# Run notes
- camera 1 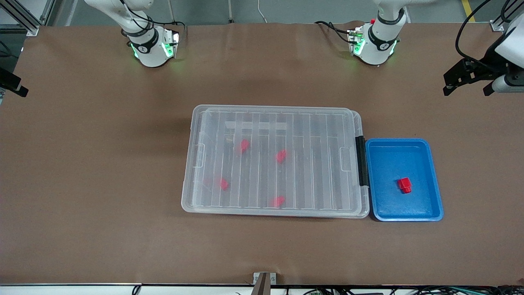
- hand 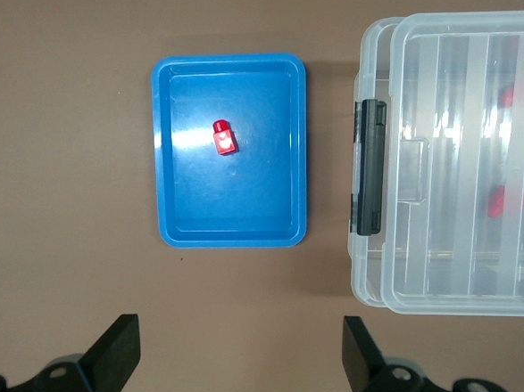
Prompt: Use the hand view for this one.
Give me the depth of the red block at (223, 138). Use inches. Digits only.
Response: 23.9

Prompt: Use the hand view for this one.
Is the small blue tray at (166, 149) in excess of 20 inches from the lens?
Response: Yep

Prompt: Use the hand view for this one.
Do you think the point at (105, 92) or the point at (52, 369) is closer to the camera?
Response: point at (52, 369)

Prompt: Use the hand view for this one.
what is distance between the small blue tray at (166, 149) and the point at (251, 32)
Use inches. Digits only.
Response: 9.9

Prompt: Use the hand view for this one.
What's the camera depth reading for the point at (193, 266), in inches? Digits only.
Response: 25.7

